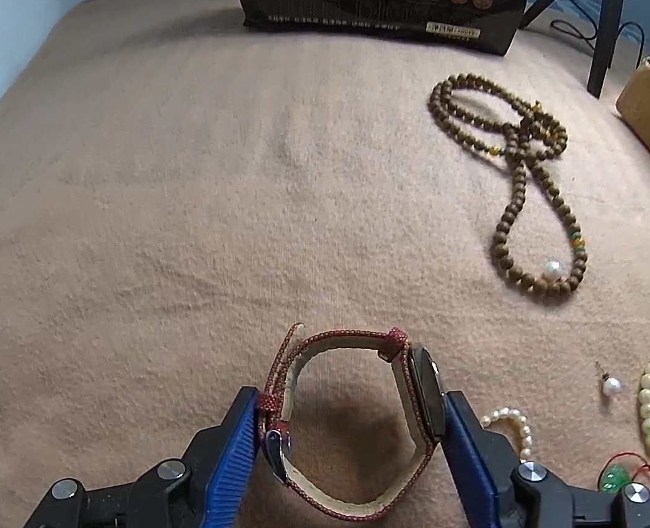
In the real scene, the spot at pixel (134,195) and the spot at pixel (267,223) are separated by 3.1in, point to point.
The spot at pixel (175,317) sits 5.8in from the camera.
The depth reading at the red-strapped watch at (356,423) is 5.0in.
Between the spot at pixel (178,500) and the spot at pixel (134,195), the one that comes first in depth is the spot at pixel (178,500).
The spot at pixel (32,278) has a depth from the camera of 6.2in.
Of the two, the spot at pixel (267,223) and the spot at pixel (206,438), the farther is the spot at pixel (267,223).
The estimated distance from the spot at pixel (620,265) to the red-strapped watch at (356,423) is 6.5in.
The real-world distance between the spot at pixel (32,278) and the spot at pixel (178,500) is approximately 6.3in.
